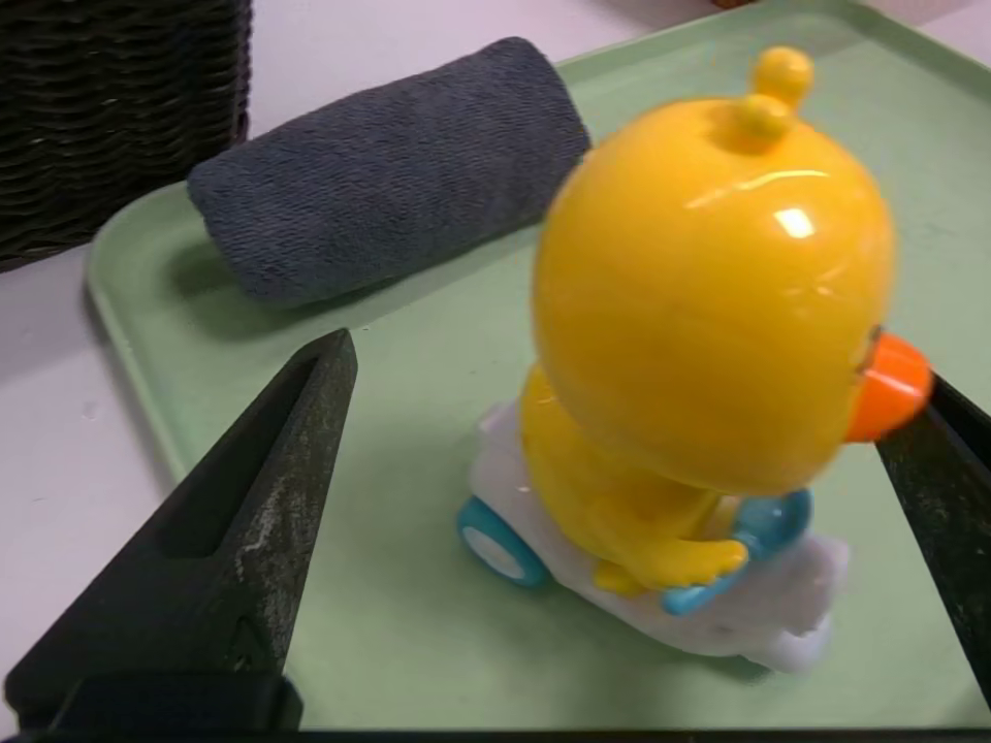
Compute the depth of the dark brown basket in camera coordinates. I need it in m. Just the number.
0.174
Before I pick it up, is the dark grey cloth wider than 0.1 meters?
nope
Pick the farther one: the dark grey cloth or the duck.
dark grey cloth
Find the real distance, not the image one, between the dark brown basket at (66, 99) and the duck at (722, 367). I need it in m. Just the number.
0.190
